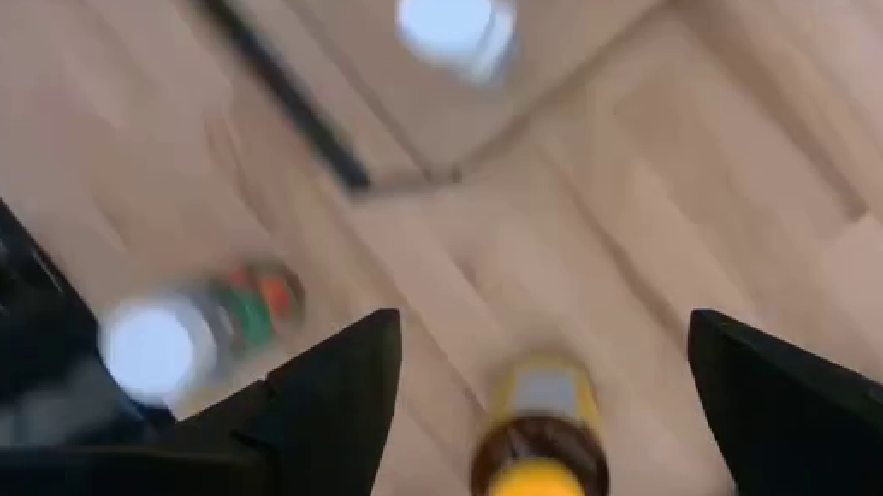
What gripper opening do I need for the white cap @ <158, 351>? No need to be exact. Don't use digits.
Five centimetres.
